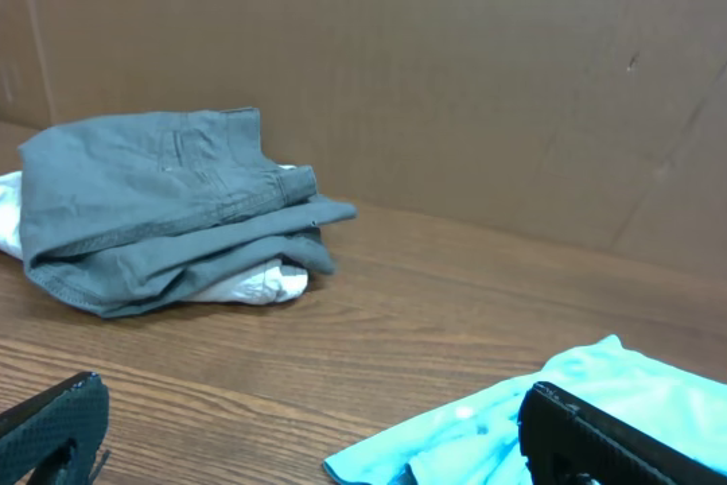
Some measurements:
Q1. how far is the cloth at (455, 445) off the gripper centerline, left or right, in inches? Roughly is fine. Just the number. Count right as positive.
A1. 3

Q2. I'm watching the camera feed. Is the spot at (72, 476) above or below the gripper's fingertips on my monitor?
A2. below

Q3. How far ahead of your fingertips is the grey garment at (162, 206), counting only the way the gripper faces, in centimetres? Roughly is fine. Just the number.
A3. 27

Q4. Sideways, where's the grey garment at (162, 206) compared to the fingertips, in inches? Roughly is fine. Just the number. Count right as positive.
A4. -5

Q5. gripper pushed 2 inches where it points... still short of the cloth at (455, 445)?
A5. yes

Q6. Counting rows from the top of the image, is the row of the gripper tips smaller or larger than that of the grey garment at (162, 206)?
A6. larger

